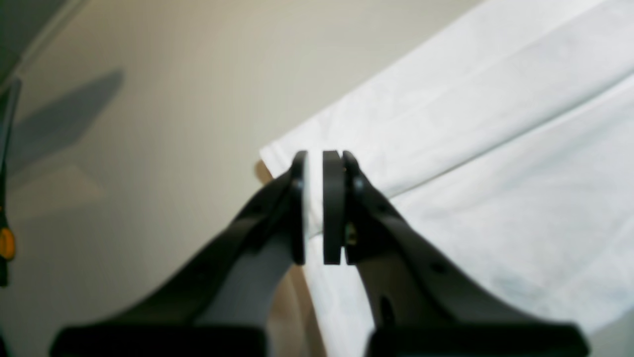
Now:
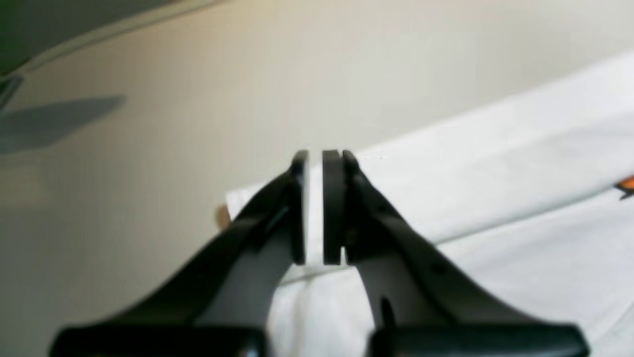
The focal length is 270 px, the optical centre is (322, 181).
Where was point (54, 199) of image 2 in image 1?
[109, 190]
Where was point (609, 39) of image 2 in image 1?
out of view
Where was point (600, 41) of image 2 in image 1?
out of view
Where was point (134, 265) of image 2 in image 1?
[203, 232]
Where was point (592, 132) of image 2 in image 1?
out of view
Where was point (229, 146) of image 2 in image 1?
[246, 97]
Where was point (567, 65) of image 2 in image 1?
out of view
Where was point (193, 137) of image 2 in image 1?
[207, 97]
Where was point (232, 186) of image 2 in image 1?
[266, 139]
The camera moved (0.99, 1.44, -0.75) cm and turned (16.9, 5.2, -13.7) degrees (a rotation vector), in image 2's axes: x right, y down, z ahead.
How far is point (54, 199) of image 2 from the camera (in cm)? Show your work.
Same point in image 1: (109, 190)
Lens distortion: small
Corrected for the turn = (109, 190) rotated by (-16.9, -5.2, 13.7) degrees = (54, 215)
Parallax in y = 215 - 199 = 16 px
Pixels from centre = 215 - 181 = 34 px
Depth = (focal length * move down - pixels from centre * move ahead) / parallax = (270 * 1.44 - 34 * (-0.75)) / 16 = (388.8 - (-25.5)) / 16 = 414.3 / 16 = 25.9 cm
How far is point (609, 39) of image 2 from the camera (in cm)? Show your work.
Same point in image 1: out of view, so can't triangulate
Depth by eye: about 25.4 cm
